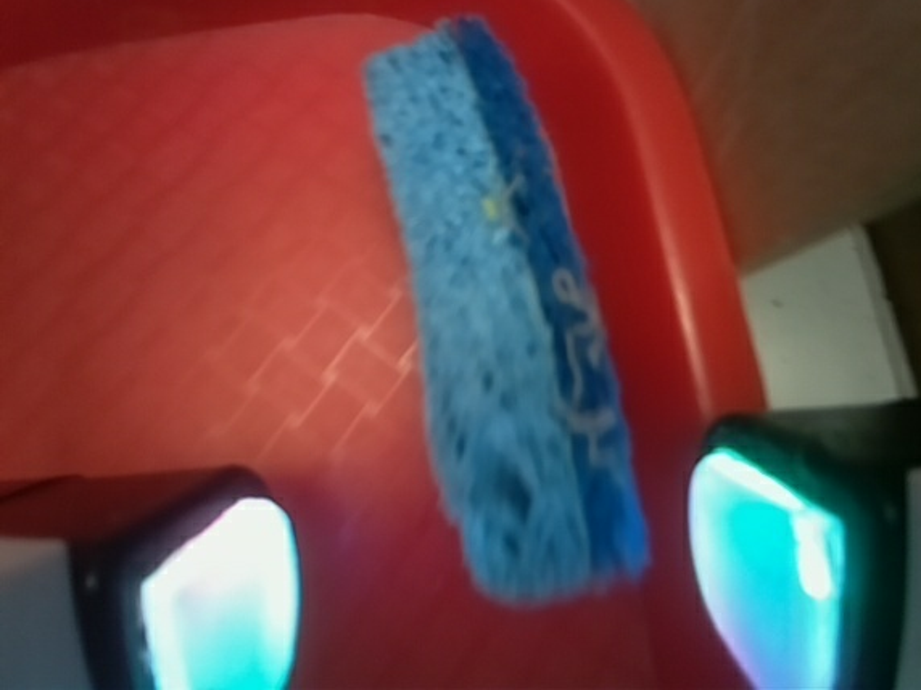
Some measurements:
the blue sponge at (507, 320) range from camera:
58mm
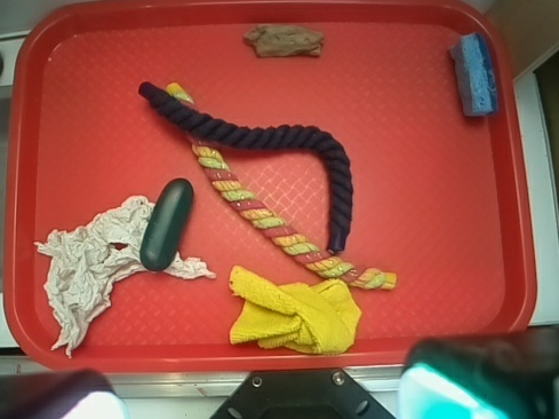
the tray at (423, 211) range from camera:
305mm
